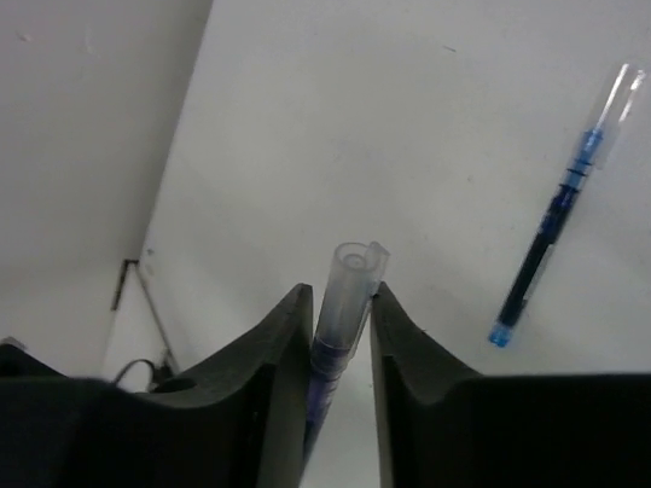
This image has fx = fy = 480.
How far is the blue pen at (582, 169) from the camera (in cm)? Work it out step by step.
True span ≈ 14.3 cm
Edges: (494, 342), (635, 66)
Span in pixels = √((635 − 494)² + (342 − 66)²) = 310 px
Depth = focal length × true span ÷ span in pixels = 480 × 14.3 ÷ 310 = 22.1 cm
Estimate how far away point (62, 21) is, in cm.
53.0
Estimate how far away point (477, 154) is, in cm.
26.3
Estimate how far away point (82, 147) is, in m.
0.604
